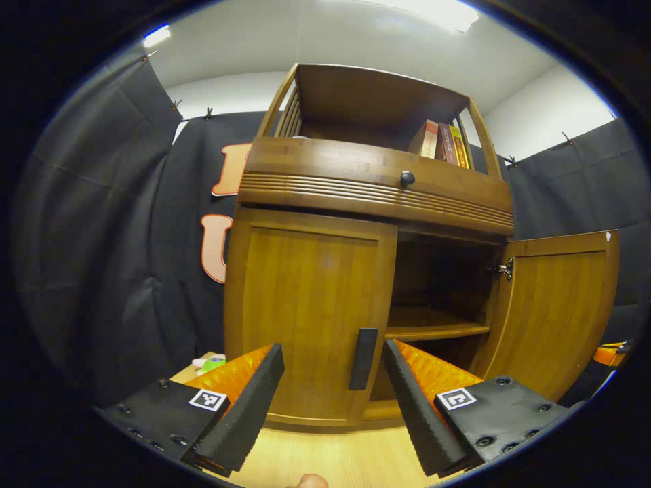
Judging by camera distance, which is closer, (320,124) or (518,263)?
(518,263)

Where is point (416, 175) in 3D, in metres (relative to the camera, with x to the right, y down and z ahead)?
(0.168, -0.146, 0.358)

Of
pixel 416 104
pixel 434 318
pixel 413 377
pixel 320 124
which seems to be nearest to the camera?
pixel 413 377

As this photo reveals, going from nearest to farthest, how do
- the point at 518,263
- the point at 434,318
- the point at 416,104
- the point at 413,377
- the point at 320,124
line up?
the point at 413,377, the point at 518,263, the point at 434,318, the point at 416,104, the point at 320,124

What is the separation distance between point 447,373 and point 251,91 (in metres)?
1.772

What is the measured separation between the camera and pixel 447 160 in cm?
52.1

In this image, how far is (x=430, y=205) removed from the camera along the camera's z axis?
0.350 m

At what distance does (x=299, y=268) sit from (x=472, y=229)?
13.08 inches

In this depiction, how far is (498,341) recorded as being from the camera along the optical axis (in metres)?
0.308

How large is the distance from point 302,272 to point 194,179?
36.44 inches

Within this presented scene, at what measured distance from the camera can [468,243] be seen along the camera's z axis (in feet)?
1.348

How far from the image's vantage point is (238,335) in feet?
1.066

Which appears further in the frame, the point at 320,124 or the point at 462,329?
the point at 320,124

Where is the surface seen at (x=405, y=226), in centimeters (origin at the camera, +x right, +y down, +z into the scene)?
(13.9, -3.6, 36.0)

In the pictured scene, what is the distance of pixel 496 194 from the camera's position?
357mm

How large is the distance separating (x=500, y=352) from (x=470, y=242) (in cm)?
29.4

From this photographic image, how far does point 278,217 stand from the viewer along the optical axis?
1.139 feet

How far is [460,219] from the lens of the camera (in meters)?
0.348

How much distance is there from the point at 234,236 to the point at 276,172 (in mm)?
142

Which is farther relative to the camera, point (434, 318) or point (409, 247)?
point (409, 247)

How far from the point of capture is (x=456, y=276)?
1.792ft

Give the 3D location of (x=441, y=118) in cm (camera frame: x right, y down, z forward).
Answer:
(45.2, -56.5, 62.8)

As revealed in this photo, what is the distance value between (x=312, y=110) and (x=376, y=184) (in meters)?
0.626
